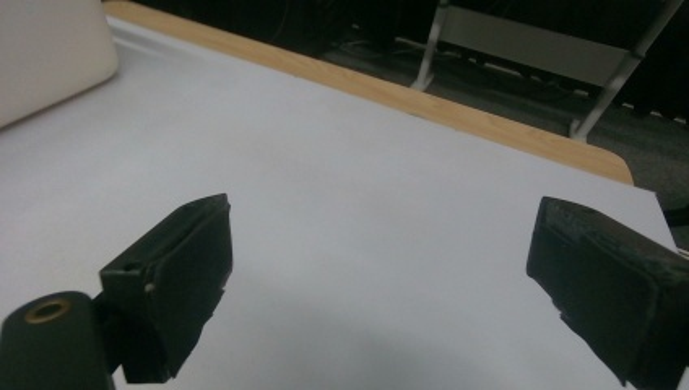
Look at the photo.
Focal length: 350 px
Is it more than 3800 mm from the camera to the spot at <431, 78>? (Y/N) N
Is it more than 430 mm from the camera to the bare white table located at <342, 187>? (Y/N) N
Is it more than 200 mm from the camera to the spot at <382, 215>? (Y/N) Y
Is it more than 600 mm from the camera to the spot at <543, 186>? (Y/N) N
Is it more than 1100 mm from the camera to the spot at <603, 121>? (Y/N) Y
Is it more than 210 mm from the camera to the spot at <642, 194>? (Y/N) Y
